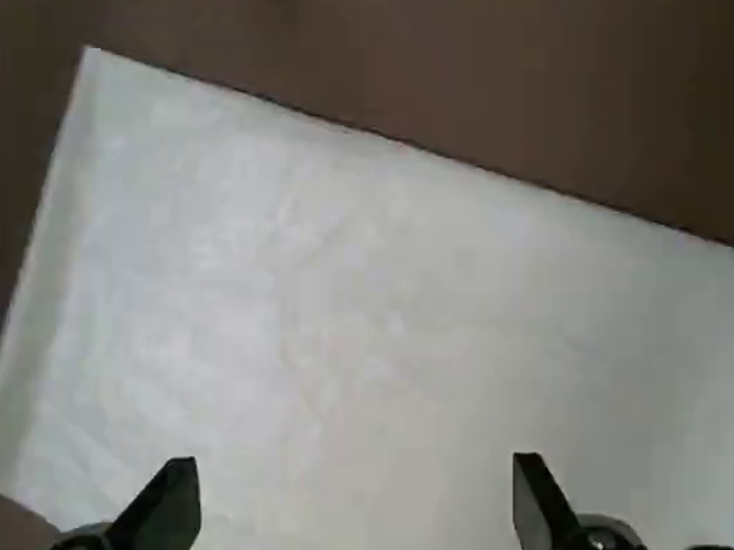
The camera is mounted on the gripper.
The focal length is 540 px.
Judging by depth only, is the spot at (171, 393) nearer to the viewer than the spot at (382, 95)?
no
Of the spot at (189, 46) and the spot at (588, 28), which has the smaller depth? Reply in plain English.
For the spot at (189, 46) versus the spot at (588, 28), closer to the camera is the spot at (588, 28).
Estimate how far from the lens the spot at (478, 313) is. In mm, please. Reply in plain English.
In this image, the depth of the spot at (478, 313) is roughly 409 mm.
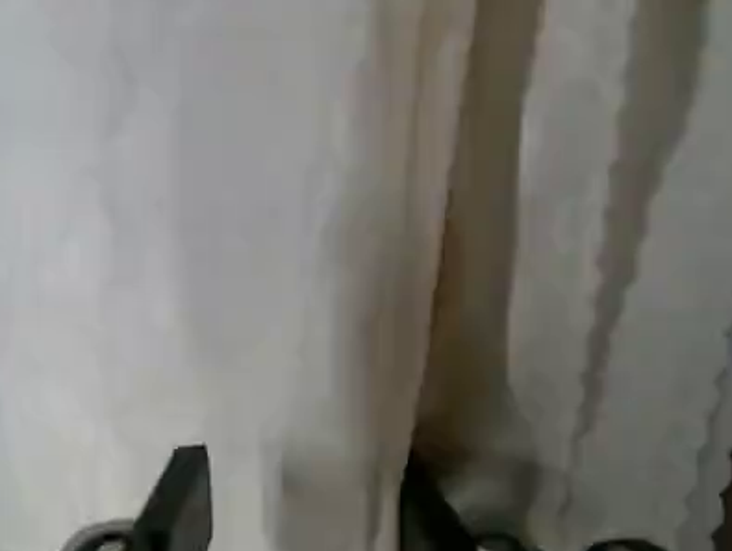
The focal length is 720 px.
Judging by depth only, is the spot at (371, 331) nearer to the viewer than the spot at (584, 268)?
no
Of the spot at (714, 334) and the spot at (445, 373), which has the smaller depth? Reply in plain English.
For the spot at (714, 334) versus the spot at (445, 373), closer to the camera is the spot at (714, 334).
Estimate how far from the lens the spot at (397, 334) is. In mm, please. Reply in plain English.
In this image, the depth of the spot at (397, 334) is roughly 157 mm.
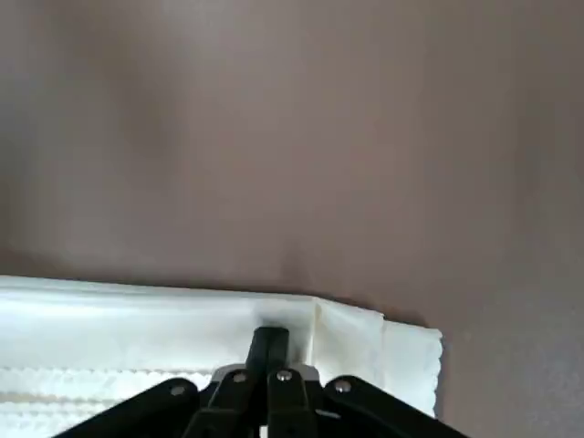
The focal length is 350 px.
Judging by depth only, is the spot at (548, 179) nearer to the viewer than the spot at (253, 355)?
no
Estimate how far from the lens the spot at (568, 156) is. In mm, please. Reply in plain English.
In this image, the depth of the spot at (568, 156) is roughly 150 mm.
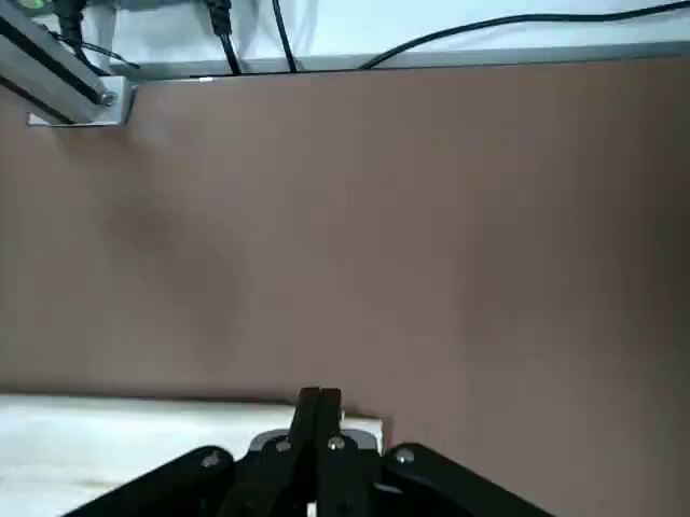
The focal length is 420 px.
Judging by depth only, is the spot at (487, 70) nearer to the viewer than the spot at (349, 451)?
no
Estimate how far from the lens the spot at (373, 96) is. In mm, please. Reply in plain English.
In this image, the depth of the spot at (373, 96) is roughly 293 mm.
